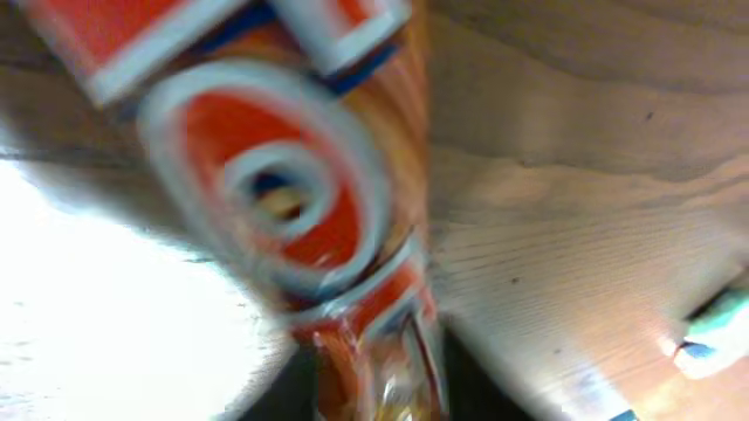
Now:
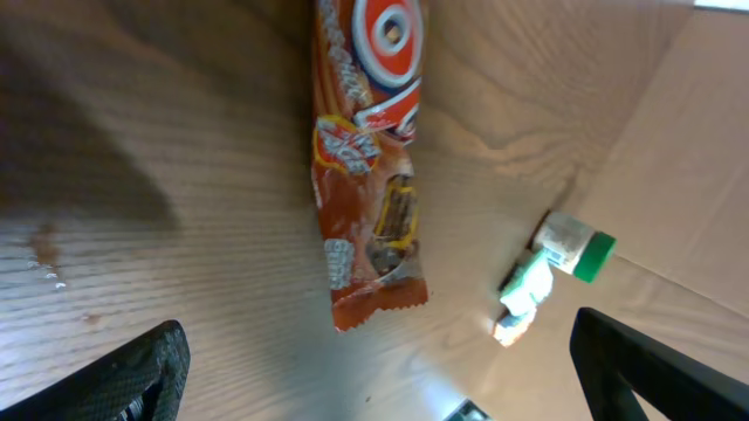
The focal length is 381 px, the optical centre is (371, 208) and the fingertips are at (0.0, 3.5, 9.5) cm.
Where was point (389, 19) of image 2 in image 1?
[255, 175]
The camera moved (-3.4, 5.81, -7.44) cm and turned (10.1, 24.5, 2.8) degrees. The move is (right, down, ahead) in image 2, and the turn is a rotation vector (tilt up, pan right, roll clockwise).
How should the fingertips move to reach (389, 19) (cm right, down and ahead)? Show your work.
Same point in image 1: (255, 175)
Lens distortion: small
Without the rotation = (255, 175) rotated by (-10.1, -24.5, -2.8) degrees = (34, 256)
Shift in x = 34 - 389 = -355 px
Pixels from centre = 34 - 371 = -337 px
Depth = (focal length * move right - pixels from centre * move ahead) / shift = (381 * (-3.4) - (-337) * (-7.44)) / (-355) = (-1295.4 - 2507.28) / (-355) = -3802.68 / (-355) = 10.7 cm
Right of the camera = (x - centre x) * depth / focal length = (389 - 371) * 10.7 / 381 = 0.5 cm
Down from the camera = (y - centre y) * depth / focal length = (19 - 208) * 10.7 / 381 = -5.3 cm
Offset = (right, down, depth) - fingertips = (0.5, -5.3, 10.7) - (0.0, 3.5, 9.5) = (0.5, -8.8, 1.2) cm
Would the fingertips close on that exact spot? no
